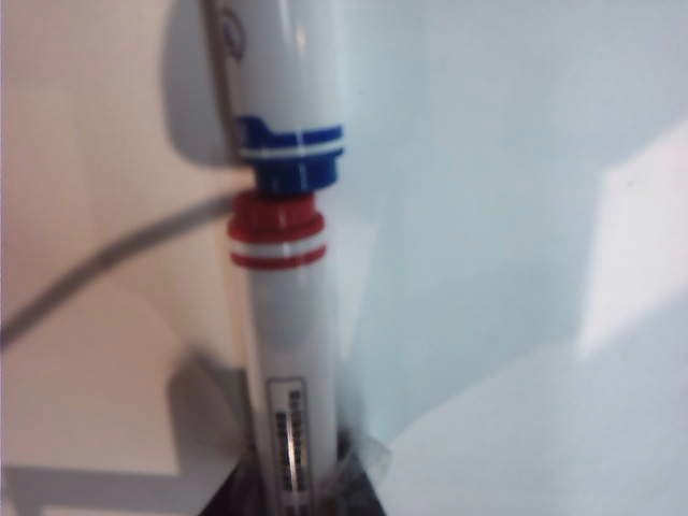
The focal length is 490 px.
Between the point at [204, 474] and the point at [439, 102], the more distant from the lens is the point at [204, 474].
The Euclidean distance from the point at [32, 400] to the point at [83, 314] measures 2.6 centimetres.
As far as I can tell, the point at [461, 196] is 8.4 centimetres from the camera.
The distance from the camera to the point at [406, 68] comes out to 7.7 centimetres.
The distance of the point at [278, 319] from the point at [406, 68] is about 4.4 centimetres.
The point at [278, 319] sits 7.6 centimetres from the camera.
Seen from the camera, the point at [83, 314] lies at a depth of 9.5 centimetres.
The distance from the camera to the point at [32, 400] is 10.4 centimetres.
